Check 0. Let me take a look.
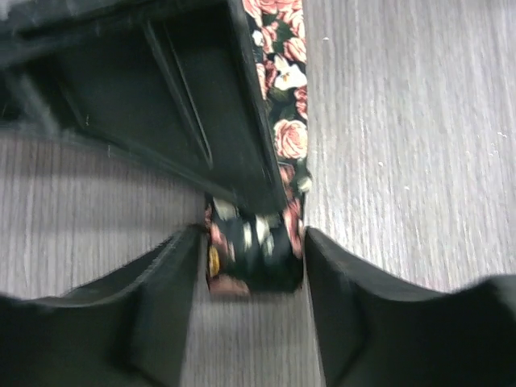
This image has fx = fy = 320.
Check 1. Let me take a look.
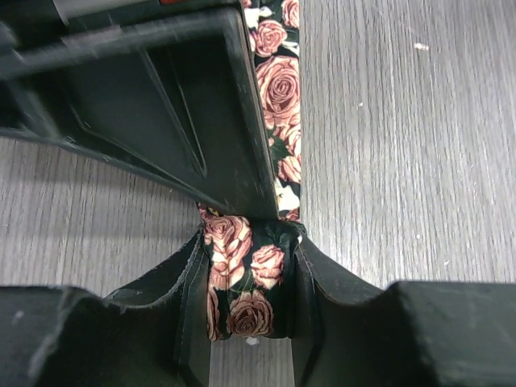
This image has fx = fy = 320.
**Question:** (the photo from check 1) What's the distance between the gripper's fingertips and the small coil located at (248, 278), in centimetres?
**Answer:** About 4.5 centimetres from the small coil located at (248, 278).

